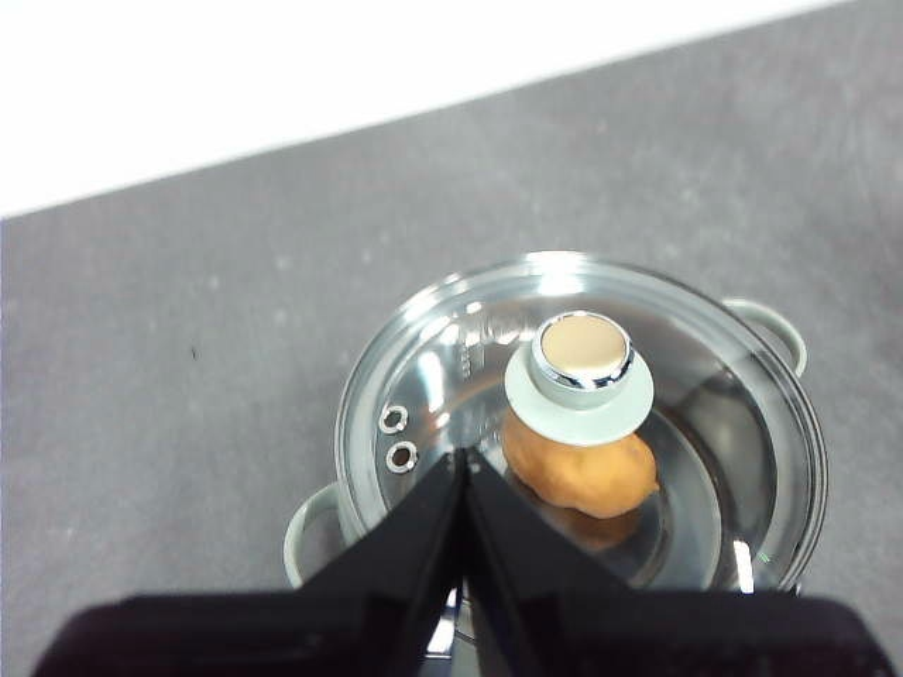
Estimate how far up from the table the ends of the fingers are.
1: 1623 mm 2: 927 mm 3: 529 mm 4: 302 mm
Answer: 4
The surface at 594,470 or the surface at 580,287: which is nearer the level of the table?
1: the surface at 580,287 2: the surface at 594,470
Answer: 2
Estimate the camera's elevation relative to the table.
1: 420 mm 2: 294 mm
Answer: 1
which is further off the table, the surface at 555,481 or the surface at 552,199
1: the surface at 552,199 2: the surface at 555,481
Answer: 2
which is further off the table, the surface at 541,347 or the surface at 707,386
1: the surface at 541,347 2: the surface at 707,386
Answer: 1
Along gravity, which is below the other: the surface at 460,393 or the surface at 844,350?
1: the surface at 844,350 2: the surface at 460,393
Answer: 1
